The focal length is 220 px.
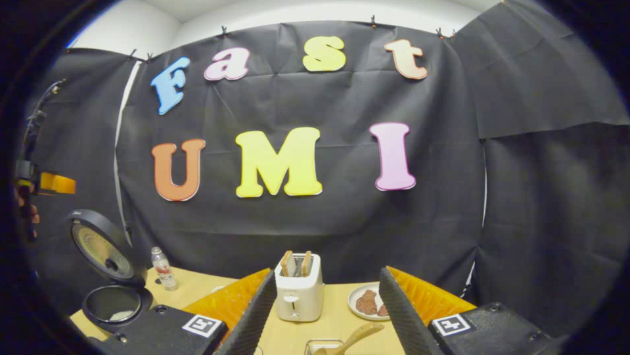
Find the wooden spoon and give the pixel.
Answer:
(349,343)

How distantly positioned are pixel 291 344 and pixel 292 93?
40.52 inches

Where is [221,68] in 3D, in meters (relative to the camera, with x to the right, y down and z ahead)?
(-0.483, -0.636, 0.859)

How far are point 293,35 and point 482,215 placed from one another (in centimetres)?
140.6

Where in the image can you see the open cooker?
(112, 304)

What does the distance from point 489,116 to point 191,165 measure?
1.411 metres

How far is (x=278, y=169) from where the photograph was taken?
85.2cm

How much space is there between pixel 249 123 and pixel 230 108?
5.27 inches

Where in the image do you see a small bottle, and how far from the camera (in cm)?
[164,270], 53.2 cm

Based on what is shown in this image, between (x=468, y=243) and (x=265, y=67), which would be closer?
(x=468, y=243)

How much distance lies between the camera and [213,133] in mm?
861

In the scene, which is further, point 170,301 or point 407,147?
point 407,147

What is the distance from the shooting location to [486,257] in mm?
643

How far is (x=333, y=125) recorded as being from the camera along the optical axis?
85.6 centimetres

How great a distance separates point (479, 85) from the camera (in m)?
0.724

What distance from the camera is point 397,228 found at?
792 millimetres

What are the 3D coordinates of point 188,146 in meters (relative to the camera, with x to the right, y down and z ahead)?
(-0.589, -0.169, 0.841)

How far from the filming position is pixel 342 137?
0.848 m

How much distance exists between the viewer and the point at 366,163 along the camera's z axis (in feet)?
2.705

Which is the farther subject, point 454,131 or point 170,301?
point 454,131

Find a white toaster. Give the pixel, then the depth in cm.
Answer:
(299, 291), 45.1 cm
